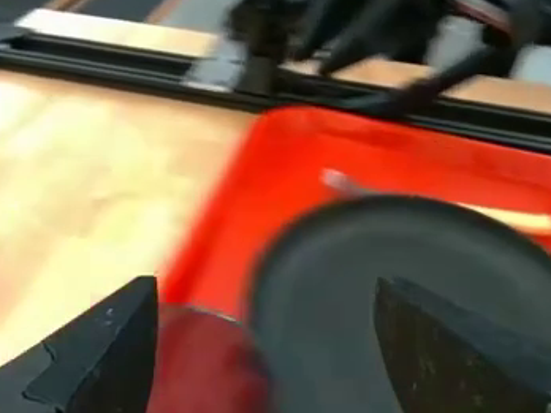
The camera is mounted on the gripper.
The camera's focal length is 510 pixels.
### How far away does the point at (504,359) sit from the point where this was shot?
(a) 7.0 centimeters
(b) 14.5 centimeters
(a)

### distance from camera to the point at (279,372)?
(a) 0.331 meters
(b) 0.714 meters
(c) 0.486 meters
(a)

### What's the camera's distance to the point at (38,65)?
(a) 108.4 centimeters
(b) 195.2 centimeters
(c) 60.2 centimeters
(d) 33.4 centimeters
(c)

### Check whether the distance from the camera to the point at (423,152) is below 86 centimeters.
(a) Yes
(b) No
(a)

